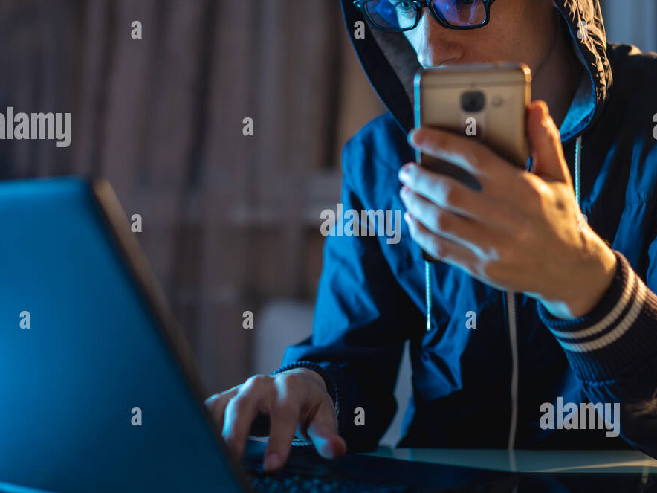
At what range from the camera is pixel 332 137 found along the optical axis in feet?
7.40

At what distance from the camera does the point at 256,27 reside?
7.35 ft

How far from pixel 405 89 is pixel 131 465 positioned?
0.83 meters

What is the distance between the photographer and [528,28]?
105 cm

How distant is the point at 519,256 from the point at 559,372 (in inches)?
21.8

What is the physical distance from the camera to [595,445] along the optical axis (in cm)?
109

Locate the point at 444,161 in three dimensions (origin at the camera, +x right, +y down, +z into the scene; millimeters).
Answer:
(100, -73, 679)

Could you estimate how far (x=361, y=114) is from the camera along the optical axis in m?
2.23

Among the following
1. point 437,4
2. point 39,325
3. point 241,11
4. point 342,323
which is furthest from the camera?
point 241,11

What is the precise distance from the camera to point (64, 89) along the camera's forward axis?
230 centimetres

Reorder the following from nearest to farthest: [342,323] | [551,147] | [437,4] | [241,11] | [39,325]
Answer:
[39,325]
[551,147]
[437,4]
[342,323]
[241,11]

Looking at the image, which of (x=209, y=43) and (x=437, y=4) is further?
(x=209, y=43)

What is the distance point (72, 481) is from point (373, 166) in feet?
2.51

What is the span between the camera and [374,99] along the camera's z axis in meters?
2.24

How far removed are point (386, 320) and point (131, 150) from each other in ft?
4.30

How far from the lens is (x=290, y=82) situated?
224 cm

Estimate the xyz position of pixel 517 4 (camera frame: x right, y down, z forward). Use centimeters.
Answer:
(25, -32, 103)

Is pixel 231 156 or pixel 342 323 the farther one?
pixel 231 156

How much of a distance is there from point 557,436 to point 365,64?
2.07 ft

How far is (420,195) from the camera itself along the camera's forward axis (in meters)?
0.61

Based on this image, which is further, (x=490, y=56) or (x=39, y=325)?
(x=490, y=56)

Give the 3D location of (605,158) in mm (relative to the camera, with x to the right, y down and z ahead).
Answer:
(378, -120, 1067)

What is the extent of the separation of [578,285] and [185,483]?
0.35m
